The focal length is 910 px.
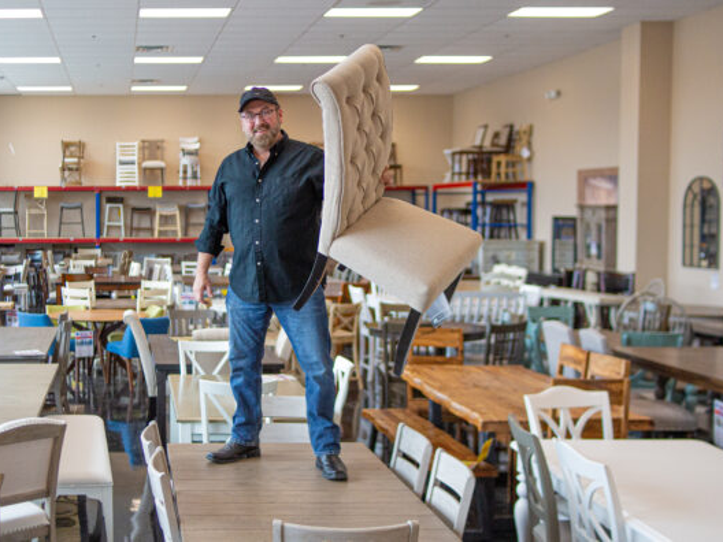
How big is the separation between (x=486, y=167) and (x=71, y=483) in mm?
12740

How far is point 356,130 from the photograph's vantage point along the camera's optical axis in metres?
2.10

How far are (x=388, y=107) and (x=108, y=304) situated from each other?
763 cm

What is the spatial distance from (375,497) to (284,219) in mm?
986

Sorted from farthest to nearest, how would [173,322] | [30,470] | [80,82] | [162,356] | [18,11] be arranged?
[80,82], [18,11], [173,322], [162,356], [30,470]

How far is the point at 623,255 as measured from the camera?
1189cm

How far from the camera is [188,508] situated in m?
2.94

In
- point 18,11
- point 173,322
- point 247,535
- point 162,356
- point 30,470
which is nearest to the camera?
point 247,535

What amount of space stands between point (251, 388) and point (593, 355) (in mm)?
2733

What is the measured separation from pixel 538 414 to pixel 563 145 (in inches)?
413

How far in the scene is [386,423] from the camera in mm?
5691

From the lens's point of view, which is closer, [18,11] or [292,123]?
[18,11]

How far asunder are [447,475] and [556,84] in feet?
39.8

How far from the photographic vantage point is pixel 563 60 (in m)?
14.2

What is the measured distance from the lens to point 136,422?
7504 mm

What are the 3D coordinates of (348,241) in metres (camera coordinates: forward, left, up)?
(2.16, 0.03, 0.07)

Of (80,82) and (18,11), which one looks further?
(80,82)

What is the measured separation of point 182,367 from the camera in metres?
5.34

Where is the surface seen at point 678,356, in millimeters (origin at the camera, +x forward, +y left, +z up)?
(6443, -2172, -588)

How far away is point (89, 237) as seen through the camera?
60.0 ft

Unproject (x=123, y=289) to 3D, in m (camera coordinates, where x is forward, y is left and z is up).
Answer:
(12.00, 3.17, -0.25)

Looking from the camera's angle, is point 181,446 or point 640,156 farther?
point 640,156

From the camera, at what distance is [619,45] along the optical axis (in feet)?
41.4
